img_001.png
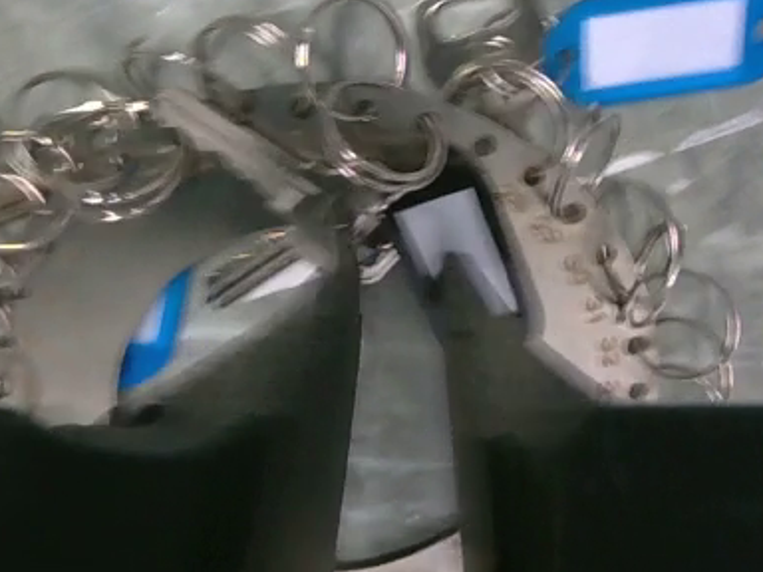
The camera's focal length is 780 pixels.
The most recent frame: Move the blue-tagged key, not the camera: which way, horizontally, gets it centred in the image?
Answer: left
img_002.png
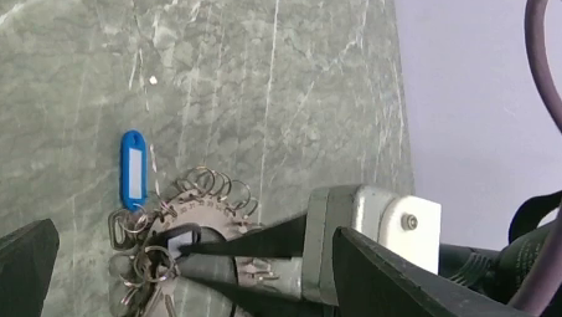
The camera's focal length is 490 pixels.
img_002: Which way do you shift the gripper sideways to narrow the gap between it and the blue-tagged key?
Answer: left
